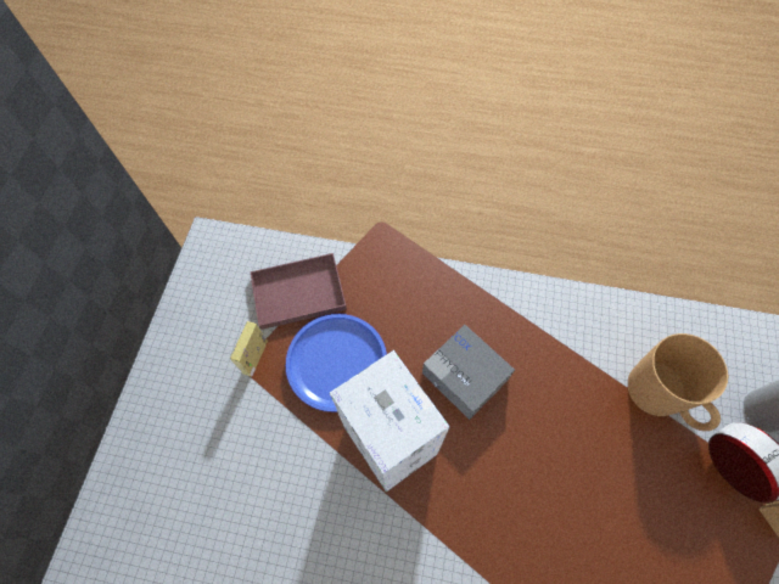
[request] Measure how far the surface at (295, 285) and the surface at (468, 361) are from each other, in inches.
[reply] 10.4
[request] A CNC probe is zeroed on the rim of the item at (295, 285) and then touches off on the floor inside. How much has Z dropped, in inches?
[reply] 0.5
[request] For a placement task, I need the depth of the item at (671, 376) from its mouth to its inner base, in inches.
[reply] 3.4
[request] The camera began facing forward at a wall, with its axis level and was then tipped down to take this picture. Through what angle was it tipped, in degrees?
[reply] 65
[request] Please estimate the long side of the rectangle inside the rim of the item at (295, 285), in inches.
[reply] 4.6
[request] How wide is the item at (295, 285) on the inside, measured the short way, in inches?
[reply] 3.2
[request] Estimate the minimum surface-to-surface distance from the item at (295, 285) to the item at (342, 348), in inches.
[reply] 0.3
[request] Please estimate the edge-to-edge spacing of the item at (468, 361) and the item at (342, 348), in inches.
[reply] 1.8
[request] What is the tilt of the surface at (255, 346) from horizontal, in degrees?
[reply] 90
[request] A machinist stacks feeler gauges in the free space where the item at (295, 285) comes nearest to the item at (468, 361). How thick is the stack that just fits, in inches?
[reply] 5.3
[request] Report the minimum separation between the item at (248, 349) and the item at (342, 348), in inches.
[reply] 1.4
